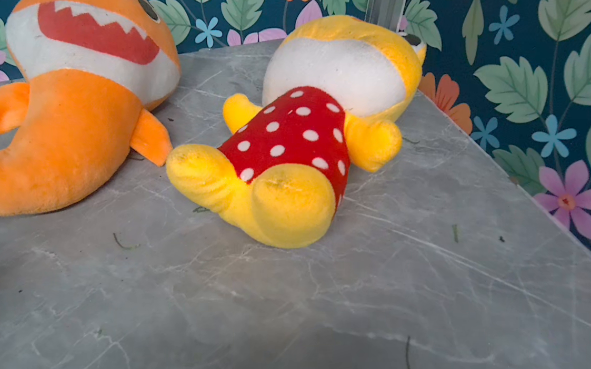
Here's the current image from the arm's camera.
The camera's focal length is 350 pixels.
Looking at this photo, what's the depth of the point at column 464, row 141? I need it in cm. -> 30.4
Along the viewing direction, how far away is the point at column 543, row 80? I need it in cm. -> 31.9
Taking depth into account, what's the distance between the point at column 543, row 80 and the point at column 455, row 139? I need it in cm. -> 8.2
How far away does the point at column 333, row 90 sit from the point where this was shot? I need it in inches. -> 9.0
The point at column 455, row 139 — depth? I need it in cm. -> 30.7
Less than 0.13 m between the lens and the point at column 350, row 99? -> Nope.
